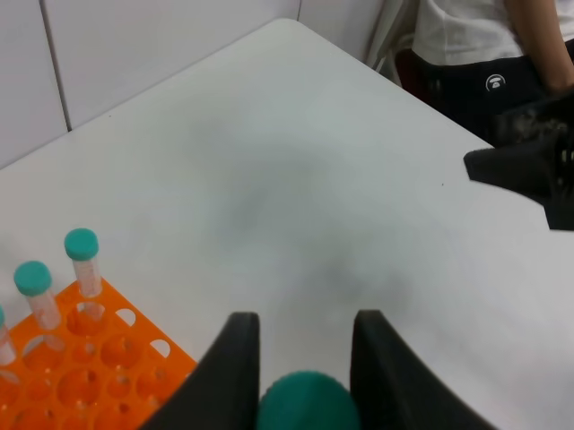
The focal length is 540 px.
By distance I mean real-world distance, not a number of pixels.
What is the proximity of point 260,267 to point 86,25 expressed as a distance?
23.4 cm

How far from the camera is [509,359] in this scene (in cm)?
44.7

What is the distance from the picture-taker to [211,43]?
58.4cm

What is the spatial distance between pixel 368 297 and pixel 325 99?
250 mm

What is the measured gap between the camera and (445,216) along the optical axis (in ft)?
1.740

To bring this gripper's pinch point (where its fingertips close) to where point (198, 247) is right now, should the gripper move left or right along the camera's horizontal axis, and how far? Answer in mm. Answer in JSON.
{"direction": "left", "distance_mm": 82}

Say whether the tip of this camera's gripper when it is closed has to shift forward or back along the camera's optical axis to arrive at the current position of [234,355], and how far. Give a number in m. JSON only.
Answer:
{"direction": "back", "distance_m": 0.025}

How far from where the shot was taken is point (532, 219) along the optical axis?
0.550 m

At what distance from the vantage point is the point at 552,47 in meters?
0.832

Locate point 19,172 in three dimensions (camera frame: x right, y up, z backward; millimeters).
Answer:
(-234, 38, -471)

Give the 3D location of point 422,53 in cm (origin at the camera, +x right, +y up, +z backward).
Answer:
(22.5, 28.3, -94.7)

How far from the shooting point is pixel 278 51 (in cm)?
64.7

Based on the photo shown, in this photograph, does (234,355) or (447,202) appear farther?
(447,202)

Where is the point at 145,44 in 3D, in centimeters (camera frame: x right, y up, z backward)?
(-13.3, 15.7, -49.8)

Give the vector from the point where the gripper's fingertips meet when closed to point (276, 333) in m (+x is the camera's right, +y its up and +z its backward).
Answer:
(-0.016, -0.060, -0.299)

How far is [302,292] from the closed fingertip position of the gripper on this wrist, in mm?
327

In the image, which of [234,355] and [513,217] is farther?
[513,217]

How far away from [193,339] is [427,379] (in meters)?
0.334

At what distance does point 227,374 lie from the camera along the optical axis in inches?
3.67

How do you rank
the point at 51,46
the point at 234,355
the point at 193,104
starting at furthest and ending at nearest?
the point at 193,104
the point at 51,46
the point at 234,355

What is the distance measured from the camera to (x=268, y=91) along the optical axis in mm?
597

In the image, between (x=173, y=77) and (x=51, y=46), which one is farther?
(x=173, y=77)

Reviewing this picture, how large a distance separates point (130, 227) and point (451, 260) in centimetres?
28.6

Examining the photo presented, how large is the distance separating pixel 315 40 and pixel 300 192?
9.86 inches

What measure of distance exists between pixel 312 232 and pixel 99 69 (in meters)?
0.232

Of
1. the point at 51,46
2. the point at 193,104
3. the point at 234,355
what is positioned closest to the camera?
the point at 234,355

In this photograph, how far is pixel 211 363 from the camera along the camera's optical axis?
0.317 feet
